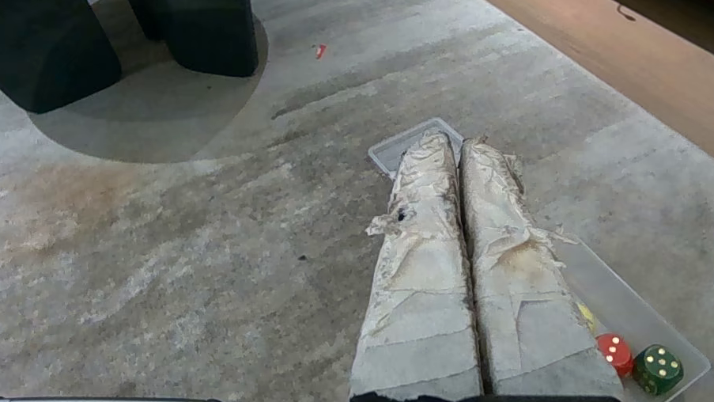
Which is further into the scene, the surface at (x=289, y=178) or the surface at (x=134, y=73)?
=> The surface at (x=134, y=73)
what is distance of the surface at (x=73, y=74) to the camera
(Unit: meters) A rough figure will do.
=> 1.3 m
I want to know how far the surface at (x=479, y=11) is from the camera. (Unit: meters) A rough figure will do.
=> 1.4 m
